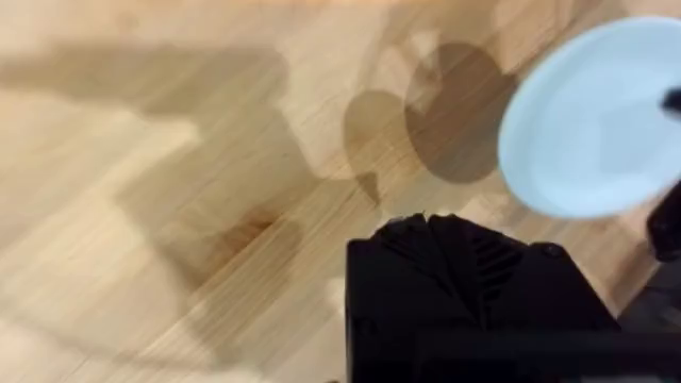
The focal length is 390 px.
**Question:** Estimate the depth separation of the point at column 480, row 177 relative to the point at column 90, row 51.
**Answer:** About 0.127m.

**Question:** How much farther into the scene does the point at column 491, row 194 lie than the point at column 255, row 38?
**Answer:** About 0.102m.

**Question:** Please tell me the depth of the point at column 165, row 346 as seen from the camera.
**Answer:** About 0.264m.

**Question:** Estimate the distance that separates the point at column 491, row 194 and the point at column 255, row 38.
**Answer:** About 0.238m.

